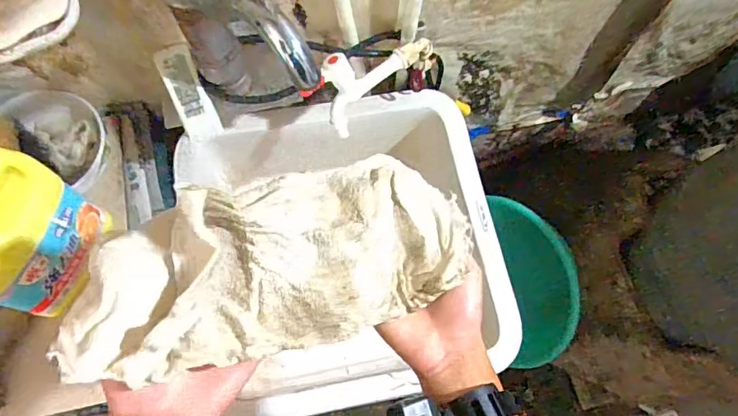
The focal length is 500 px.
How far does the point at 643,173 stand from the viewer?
943 mm

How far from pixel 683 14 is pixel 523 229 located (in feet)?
1.49

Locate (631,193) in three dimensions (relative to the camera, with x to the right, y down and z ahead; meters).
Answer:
(0.506, -0.027, 0.967)

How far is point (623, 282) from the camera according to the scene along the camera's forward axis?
99.1cm

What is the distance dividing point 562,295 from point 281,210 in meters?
0.78

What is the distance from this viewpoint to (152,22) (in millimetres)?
593

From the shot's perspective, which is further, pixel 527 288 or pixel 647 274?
pixel 527 288

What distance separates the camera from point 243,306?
351mm

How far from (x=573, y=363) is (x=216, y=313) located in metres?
1.03

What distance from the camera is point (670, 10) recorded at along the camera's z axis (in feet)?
2.57

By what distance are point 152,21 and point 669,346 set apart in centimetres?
101.0

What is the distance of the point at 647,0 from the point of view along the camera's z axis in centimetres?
77.0

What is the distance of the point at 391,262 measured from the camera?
0.40 m

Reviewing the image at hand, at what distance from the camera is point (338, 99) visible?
655 mm

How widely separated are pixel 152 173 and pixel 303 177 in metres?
0.42

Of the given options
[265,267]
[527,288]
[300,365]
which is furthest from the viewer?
[527,288]

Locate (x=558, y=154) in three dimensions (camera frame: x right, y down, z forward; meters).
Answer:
(0.520, -0.146, 1.380)

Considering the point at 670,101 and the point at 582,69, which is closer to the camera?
the point at 582,69

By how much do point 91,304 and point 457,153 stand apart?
58.5cm

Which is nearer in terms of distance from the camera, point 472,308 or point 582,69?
point 472,308

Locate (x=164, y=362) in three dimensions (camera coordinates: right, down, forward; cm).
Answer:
(-13.1, 9.9, 31.8)

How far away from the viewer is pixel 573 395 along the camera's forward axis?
4.367 ft

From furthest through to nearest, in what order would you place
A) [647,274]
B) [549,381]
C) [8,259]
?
[549,381], [647,274], [8,259]
